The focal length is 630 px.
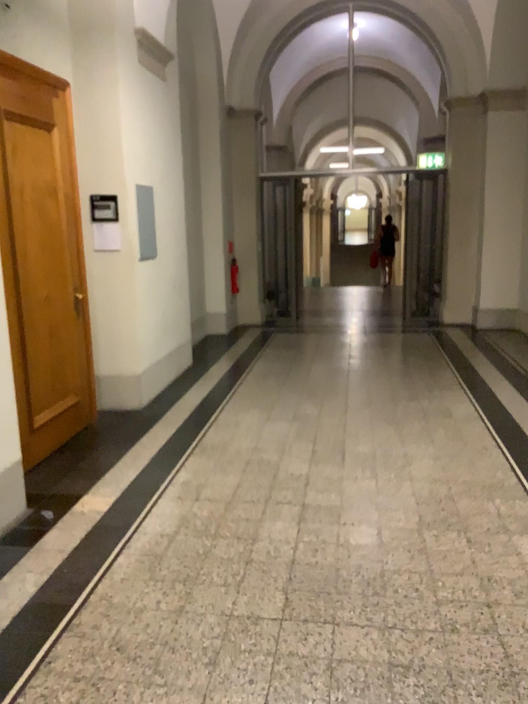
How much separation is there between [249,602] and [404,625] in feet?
1.99

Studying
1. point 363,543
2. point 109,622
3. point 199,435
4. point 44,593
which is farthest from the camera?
point 199,435

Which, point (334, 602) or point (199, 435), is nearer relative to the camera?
point (334, 602)

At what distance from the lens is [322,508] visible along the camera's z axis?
3.33m

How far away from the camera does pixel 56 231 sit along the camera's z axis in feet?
13.9

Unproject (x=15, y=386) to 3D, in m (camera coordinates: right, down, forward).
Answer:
(-1.29, 0.18, 3.25)

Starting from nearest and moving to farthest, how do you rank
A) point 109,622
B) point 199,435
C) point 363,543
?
point 109,622 < point 363,543 < point 199,435

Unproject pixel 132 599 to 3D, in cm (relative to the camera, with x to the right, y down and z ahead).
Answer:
(-54, 101, 258)

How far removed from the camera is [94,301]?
4943mm

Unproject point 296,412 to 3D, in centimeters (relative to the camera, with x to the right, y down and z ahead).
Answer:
(26, 48, 500)

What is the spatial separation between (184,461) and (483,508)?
180 cm

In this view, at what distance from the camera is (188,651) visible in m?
2.26

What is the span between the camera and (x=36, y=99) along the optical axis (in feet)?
13.0

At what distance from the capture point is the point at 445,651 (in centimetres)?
224

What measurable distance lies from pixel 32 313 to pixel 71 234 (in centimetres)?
88

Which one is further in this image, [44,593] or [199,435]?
[199,435]

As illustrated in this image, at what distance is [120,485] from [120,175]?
248cm

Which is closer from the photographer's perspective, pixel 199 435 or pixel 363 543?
pixel 363 543

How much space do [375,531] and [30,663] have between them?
1.63 metres

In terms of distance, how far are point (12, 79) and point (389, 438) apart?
328cm

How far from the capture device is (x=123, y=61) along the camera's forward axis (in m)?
4.80

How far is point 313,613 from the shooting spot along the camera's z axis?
246cm

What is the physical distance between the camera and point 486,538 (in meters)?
2.99
